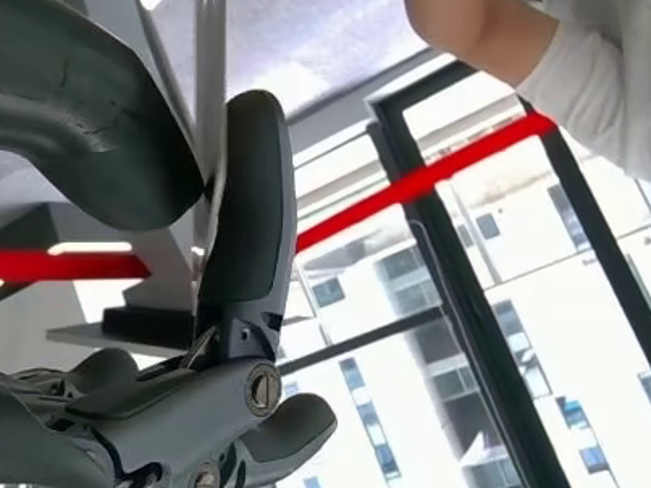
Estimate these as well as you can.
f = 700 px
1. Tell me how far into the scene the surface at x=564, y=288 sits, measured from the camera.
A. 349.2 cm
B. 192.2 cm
A. 349.2 cm
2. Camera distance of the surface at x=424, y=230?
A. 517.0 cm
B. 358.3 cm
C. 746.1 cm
B. 358.3 cm
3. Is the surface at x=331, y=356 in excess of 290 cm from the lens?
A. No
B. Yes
B. Yes
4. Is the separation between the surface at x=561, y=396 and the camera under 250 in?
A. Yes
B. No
A. Yes
